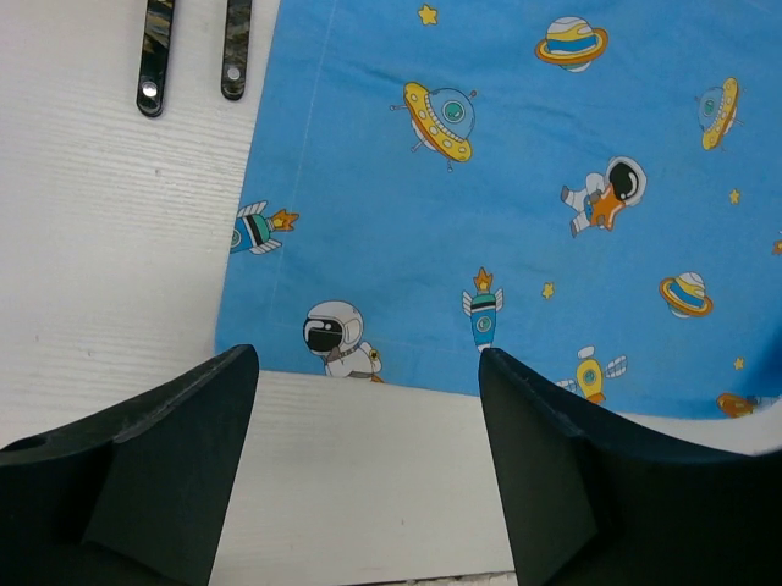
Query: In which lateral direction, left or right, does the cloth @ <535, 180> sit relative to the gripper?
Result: Right
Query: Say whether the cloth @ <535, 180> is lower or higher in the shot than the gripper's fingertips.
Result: Higher
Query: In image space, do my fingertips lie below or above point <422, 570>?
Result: Above
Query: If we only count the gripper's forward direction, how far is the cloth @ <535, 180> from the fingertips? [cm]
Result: About 18.1 centimetres
